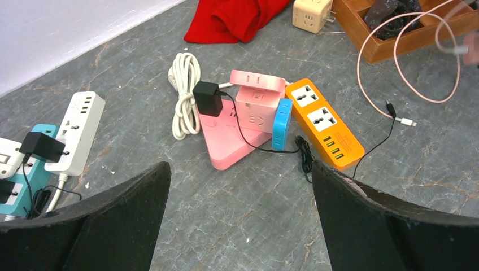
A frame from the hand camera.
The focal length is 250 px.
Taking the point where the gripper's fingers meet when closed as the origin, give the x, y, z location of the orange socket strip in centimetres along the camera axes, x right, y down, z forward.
(14.1, 0.0, 20.0)
